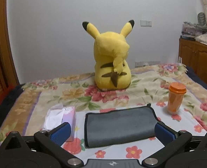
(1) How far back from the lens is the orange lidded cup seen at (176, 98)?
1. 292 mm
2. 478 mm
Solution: 2. 478 mm
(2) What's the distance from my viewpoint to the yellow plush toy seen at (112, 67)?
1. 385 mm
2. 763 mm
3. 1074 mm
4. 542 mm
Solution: 2. 763 mm
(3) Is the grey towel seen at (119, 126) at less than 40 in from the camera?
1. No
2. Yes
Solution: 2. Yes
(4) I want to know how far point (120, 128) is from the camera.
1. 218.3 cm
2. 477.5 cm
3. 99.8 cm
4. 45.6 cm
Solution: 4. 45.6 cm
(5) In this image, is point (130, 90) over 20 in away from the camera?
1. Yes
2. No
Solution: 1. Yes
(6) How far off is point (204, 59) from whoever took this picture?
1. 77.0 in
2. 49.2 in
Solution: 2. 49.2 in
